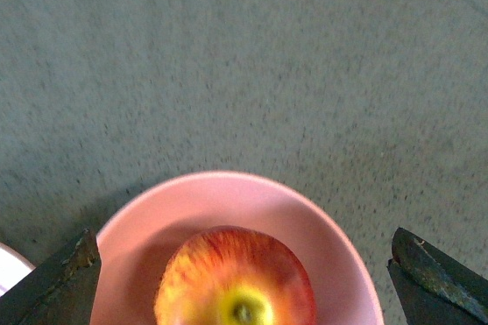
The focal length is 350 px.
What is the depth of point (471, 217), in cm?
24.3
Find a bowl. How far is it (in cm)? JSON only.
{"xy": [142, 236], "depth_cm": 17.0}
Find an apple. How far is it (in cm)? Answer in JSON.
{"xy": [236, 299], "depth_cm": 13.8}
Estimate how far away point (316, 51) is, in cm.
32.1
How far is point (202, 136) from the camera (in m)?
0.26
